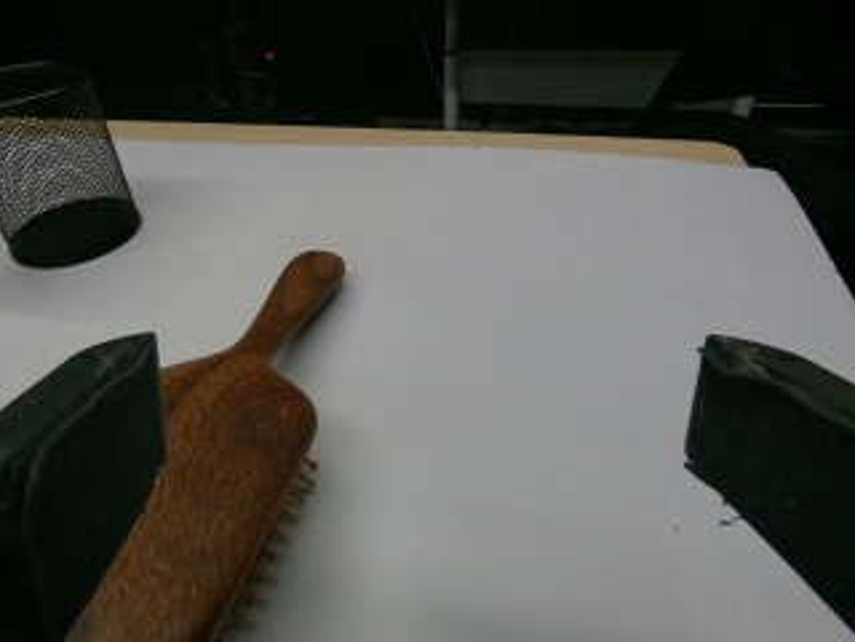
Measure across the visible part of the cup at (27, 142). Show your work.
Real size ≈ 12.6 cm
Opposite edges: (1, 67), (71, 264)
Size in the image = sqrt((71 - 1)^2 + (264 - 67)^2) = 209 px
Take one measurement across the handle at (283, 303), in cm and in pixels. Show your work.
Real size ≈ 2.2 cm
Opposite edges: (269, 292), (306, 320)
Size in the image = sqrt((306 - 269)^2 + (320 - 292)^2) = 46 px
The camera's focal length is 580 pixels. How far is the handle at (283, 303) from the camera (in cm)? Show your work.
Distance from the camera = focal length * real size / size in the image = 580 * 2.2 / 46 = 27.7 cm
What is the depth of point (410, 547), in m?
0.19
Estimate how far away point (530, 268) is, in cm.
30.9
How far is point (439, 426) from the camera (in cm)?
23.1
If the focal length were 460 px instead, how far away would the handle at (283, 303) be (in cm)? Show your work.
Distance from the camera = focal length * real size / size in the image = 460 * 2.2 / 46 = 22.0 cm
